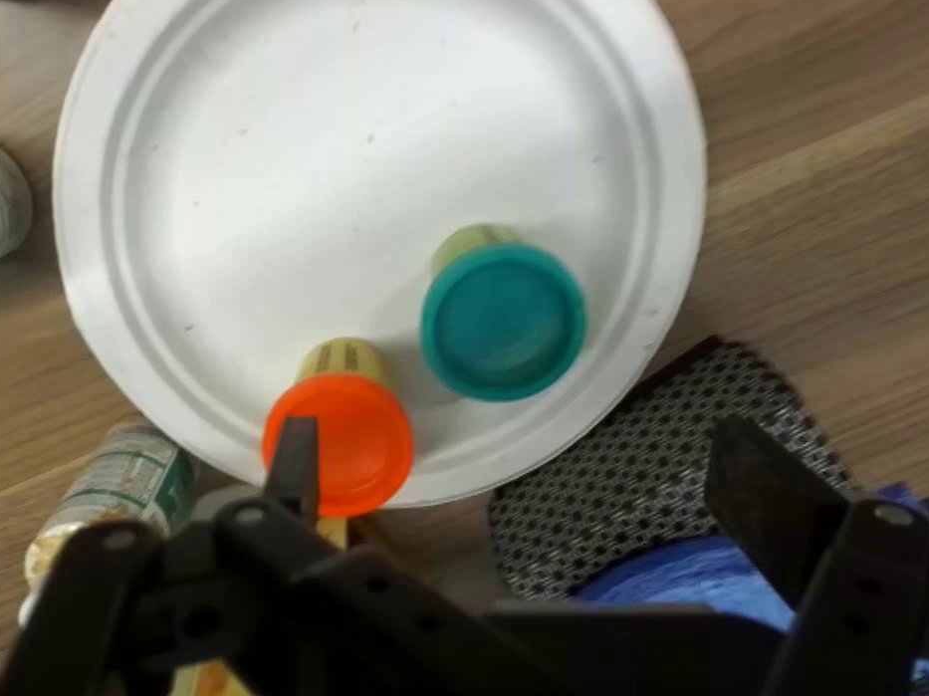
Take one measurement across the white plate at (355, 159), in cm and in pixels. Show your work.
Actual size ≈ 21.9 cm
Opposite edges: (57, 243), (699, 243)
Apparent size = 699 - 57 = 642 px
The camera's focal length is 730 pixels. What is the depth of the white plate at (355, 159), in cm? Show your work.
Depth = focal length · actual size / apparent size = 730 · 21.9 / 642 = 24.9 cm
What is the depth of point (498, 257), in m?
0.213
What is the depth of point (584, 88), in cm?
24.0
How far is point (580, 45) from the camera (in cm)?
23.1
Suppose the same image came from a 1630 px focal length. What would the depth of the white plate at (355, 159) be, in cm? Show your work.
Depth = focal length · actual size / apparent size = 1630 · 21.9 / 642 = 55.6 cm
